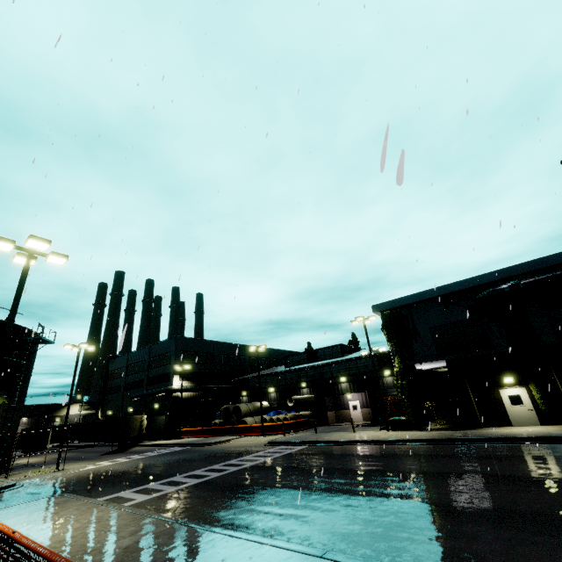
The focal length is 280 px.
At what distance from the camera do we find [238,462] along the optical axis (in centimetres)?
1873

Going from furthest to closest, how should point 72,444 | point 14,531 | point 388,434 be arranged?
1. point 72,444
2. point 388,434
3. point 14,531

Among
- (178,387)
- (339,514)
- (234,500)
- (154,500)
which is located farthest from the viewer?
(178,387)

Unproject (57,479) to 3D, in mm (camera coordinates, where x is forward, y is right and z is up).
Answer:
(19750, -15707, -13918)

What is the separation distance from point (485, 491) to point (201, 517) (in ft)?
31.0

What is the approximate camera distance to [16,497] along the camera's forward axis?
1546 cm

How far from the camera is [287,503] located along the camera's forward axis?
999 centimetres

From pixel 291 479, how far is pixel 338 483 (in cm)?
247

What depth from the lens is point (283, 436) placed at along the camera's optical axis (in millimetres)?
27844

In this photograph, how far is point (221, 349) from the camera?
53156mm

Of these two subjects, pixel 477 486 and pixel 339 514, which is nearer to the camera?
pixel 339 514

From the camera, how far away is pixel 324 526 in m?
7.88

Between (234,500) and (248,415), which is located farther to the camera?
(248,415)

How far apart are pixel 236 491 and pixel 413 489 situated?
282 inches

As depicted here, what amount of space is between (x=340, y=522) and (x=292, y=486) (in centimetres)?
458

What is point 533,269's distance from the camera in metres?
20.0

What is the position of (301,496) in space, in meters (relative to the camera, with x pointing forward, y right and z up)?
(10.58, 0.78, -8.12)

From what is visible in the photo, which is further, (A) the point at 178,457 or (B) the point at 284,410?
(B) the point at 284,410

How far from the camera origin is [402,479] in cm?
1139

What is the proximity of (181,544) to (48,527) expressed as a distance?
19.4 ft

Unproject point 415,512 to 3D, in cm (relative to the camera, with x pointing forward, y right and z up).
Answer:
(815, 391, -671)

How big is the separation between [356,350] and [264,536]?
40223mm

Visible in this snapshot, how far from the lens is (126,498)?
12922 millimetres
